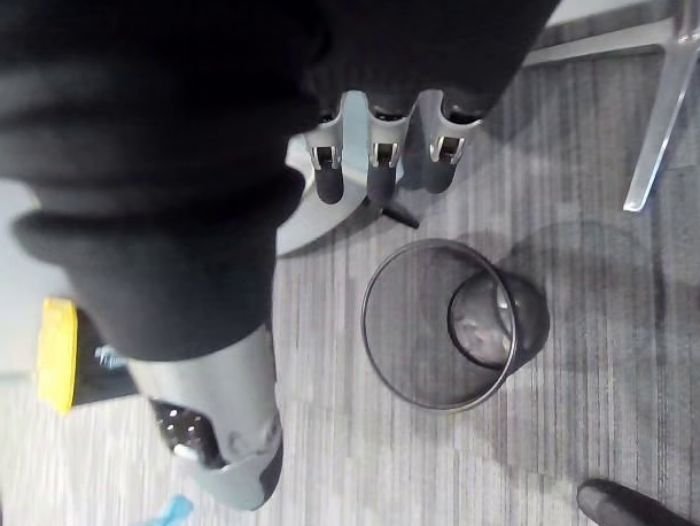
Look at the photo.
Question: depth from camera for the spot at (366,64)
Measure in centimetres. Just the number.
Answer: 6.4

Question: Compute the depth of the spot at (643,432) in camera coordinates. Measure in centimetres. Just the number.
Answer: 47.4

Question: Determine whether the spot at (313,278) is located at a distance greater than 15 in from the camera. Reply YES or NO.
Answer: YES

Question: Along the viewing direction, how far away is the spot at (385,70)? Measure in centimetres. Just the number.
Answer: 6.6

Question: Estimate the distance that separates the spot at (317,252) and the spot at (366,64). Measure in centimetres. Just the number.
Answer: 87.1

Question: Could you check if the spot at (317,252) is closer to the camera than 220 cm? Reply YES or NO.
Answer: YES

